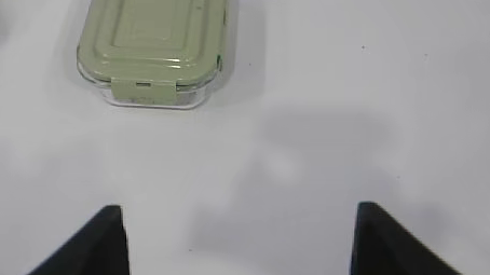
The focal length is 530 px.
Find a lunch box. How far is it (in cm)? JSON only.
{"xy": [151, 26], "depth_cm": 39.0}
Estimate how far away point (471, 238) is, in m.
0.37
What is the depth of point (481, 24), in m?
0.50
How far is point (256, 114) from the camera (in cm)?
42.4
